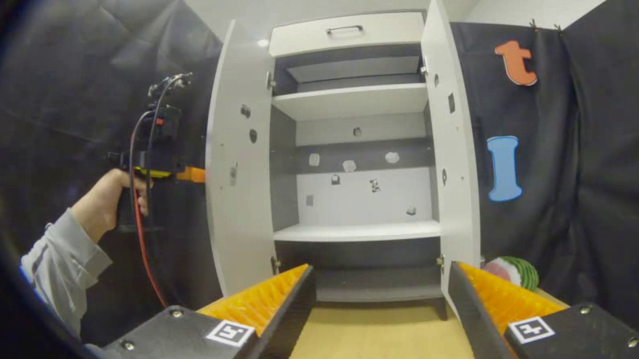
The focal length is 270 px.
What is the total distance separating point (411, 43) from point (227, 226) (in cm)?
73.0

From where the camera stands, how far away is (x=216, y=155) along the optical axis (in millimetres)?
465

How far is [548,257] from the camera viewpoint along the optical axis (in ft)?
2.566

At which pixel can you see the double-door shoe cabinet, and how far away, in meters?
[351, 187], 0.937 meters

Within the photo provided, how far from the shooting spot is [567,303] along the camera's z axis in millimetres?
693

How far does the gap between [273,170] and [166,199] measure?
0.462 metres

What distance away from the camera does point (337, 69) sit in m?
0.831

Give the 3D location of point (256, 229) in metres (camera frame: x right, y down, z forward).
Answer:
(-0.156, 0.135, 0.607)

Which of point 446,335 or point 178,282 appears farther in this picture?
point 178,282

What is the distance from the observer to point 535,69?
736mm

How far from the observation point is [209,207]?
443 millimetres

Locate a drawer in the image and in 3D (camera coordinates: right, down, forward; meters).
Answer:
(346, 34), at (0.057, -0.505, 0.679)

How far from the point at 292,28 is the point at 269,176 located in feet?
1.812

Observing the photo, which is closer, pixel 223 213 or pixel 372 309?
pixel 223 213

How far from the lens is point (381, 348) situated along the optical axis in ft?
1.684

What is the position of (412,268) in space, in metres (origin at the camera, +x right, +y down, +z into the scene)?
(0.311, 0.364, 0.822)

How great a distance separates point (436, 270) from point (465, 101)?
0.661 m

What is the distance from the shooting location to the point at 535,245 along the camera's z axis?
79.8 cm

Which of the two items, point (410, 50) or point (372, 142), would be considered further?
point (372, 142)

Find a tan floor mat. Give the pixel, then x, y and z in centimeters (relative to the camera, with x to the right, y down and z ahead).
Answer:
(379, 356), at (10.9, 49.3, 48.1)
